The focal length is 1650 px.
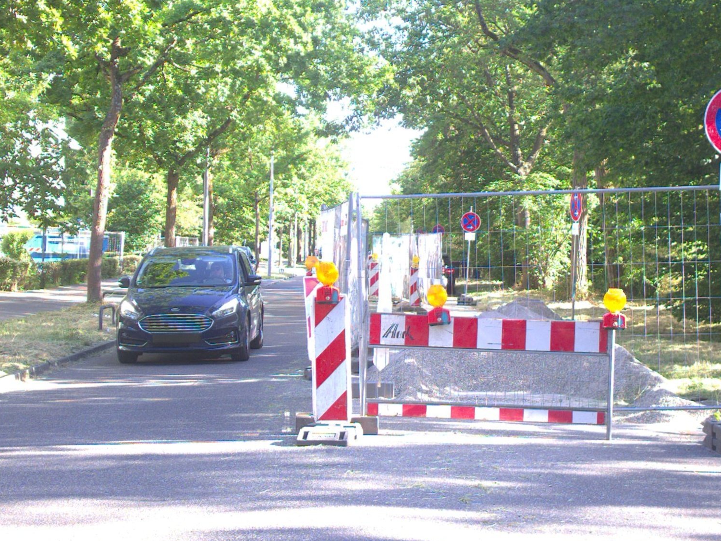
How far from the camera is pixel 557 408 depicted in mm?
16500

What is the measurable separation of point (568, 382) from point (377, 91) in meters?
30.3

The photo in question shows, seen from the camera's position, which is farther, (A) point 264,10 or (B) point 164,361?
(A) point 264,10

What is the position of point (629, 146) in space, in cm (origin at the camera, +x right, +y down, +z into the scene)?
(443, -203, 2720)

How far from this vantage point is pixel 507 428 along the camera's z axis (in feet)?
47.3

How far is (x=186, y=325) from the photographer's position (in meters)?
23.1

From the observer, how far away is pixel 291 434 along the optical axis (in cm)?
1396

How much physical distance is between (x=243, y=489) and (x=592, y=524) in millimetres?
2478

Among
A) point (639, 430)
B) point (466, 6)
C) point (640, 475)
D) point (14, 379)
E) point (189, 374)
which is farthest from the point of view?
point (466, 6)

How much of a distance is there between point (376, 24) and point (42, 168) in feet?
38.9

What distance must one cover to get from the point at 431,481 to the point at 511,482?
0.55 m

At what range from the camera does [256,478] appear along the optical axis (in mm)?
11174

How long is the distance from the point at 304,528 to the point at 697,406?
287 inches

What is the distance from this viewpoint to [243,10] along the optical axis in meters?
37.6

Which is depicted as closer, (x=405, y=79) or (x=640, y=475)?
(x=640, y=475)

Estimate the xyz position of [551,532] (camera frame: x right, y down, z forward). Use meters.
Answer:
(1.05, 1.43, 9.09)

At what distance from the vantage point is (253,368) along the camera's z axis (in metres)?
21.8

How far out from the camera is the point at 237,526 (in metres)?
9.16

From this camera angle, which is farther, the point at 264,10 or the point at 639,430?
the point at 264,10

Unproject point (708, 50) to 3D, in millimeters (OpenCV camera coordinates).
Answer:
(4841, -3038, 22952)

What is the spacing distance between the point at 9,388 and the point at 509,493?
9.71 meters

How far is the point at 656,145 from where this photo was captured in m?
27.4

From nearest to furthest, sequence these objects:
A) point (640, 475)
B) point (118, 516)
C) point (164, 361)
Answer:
point (118, 516) < point (640, 475) < point (164, 361)
